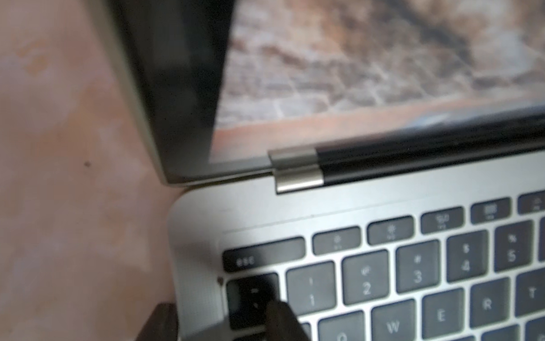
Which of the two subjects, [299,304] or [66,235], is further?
[299,304]

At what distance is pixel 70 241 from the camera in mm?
78

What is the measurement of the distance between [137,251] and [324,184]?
0.057 m

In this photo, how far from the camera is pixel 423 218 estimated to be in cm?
10.6

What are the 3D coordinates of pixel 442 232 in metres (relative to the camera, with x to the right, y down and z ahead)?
(0.052, 0.018, 0.109)

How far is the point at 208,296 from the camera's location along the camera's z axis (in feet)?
0.289

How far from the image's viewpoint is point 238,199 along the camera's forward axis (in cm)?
8.6

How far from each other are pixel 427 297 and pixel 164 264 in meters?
0.085

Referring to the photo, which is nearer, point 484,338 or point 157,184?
point 157,184

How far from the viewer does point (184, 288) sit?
86 millimetres

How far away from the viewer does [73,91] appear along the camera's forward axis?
71mm

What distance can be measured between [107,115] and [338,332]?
3.65 inches

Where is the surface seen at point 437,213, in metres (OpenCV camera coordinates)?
(0.050, 0.012, 0.107)

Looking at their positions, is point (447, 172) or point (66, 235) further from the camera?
point (447, 172)

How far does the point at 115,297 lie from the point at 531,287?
0.138 metres

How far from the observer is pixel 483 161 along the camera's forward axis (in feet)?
0.356

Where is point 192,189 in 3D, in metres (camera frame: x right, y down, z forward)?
(-0.023, 0.005, 0.082)

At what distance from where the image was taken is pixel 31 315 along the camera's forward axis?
78mm

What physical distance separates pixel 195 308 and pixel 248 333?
0.059 feet

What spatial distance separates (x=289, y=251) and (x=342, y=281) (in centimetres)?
2.0

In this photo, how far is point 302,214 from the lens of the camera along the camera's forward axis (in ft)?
0.304
